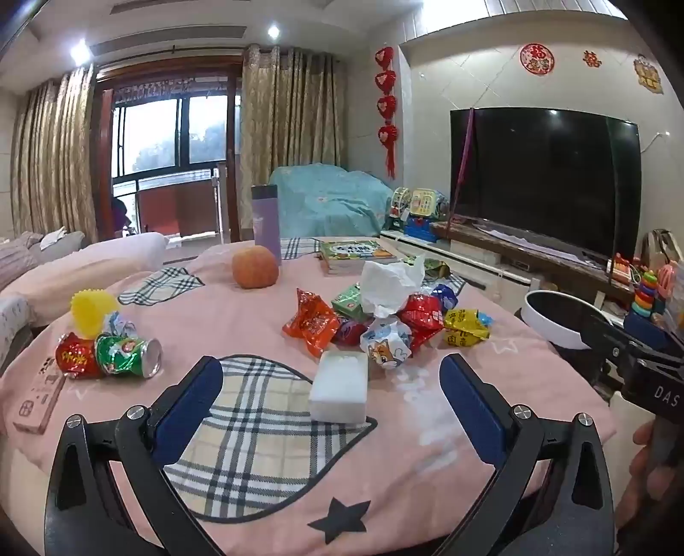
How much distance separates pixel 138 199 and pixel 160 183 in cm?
41.8

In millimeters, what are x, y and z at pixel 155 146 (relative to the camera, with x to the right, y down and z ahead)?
(-2586, -1997, 2913)

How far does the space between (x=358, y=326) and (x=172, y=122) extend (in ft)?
13.97

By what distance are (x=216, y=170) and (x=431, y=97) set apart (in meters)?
3.16

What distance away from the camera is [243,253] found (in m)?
0.50

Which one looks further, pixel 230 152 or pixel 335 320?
pixel 230 152

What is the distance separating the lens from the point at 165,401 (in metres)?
0.07

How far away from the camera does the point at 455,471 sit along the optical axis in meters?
0.15

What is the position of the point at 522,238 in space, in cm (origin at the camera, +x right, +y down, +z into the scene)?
(104.1, -22.9, 113.5)

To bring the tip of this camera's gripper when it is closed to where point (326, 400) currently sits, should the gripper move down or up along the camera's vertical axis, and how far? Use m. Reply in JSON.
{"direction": "down", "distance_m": 0.063}

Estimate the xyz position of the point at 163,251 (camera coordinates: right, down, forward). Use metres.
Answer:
(-1.259, -0.225, 1.712)

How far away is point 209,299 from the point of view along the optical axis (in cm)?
44.5

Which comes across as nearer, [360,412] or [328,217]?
[360,412]

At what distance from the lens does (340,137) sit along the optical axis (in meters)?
2.62

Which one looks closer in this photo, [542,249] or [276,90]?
[542,249]

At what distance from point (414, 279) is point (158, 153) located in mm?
4206

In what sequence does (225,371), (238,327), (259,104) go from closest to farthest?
(225,371) < (238,327) < (259,104)

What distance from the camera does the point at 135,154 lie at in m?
2.79

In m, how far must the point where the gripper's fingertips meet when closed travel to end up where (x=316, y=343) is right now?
0.18

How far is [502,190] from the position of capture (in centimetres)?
118.6

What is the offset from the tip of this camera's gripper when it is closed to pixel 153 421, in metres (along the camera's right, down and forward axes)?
(-0.052, 0.007, -0.073)

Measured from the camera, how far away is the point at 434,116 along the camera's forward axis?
1616 mm

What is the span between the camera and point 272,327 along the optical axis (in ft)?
1.21

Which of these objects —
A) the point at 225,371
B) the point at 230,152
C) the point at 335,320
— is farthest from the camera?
the point at 230,152

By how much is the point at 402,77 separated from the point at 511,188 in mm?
1341

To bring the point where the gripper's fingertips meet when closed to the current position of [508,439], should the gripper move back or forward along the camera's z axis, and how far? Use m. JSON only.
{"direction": "back", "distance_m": 0.078}

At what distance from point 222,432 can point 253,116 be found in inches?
103.63
